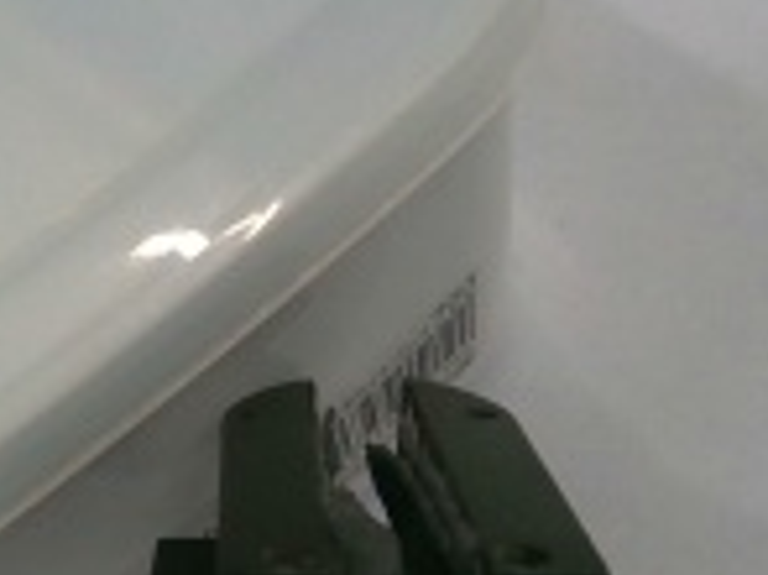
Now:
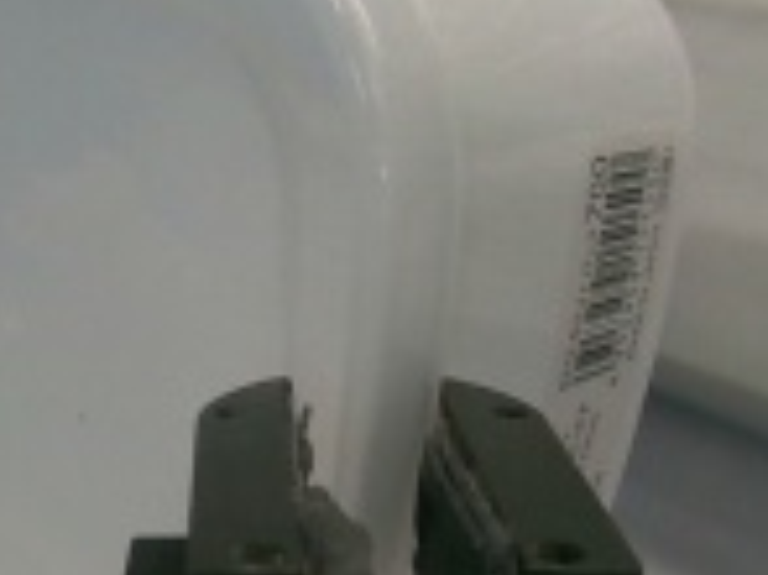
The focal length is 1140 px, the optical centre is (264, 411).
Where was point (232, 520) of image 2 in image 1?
on the gripper
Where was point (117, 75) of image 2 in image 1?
out of view
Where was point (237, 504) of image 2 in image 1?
on the gripper
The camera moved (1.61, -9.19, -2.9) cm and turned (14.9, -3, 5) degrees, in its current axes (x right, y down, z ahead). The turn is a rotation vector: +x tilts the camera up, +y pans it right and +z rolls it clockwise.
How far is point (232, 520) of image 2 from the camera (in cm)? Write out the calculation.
Match in image 1: it moves with the camera, so can't triangulate
Estimated depth ≈ 8.3 cm
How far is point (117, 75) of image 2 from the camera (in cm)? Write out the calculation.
Match in image 1: out of view, so can't triangulate
Estimated depth ≈ 13.1 cm
